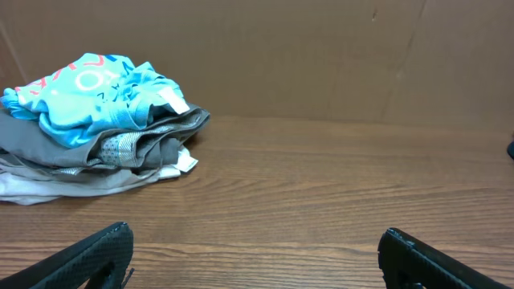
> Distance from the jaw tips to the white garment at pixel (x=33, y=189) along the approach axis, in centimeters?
19.0 centimeters
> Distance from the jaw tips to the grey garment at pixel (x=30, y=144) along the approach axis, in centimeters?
20.3 centimeters
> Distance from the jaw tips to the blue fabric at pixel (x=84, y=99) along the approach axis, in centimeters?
25.8 centimeters
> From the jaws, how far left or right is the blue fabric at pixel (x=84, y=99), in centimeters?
left: 22.6 centimeters
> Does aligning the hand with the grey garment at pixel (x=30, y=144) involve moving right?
nope
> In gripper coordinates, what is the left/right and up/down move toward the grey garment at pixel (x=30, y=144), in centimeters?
left: 26.8 centimeters, down: 6.2 centimeters
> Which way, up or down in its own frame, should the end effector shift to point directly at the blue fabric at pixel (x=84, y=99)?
down
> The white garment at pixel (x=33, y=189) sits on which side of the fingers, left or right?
left
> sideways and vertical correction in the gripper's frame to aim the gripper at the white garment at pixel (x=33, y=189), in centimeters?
left: 27.7 centimeters, down: 11.7 centimeters
